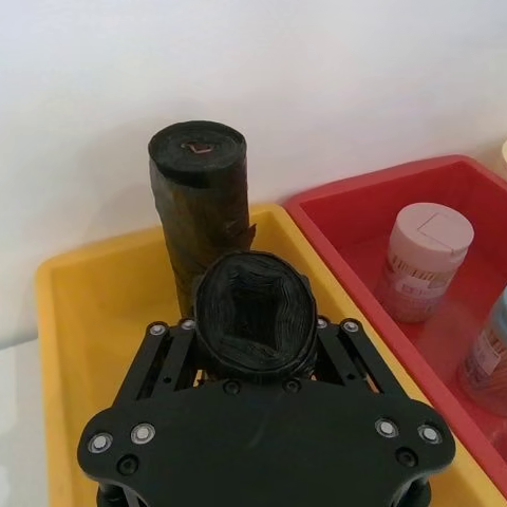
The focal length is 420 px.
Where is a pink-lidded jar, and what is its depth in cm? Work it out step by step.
Pixel: (431, 237)
Edge pixels: (387, 248), (453, 277)
Apparent size = √((453 - 387)² + (277 - 248)²) = 72 px
True size ≈ 4.8 cm
Distance from the camera = focal length × true size / apparent size = 420 × 4.8 / 72 = 28.0 cm
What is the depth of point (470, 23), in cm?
29.2
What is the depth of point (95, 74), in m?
0.23
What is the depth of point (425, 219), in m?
0.29
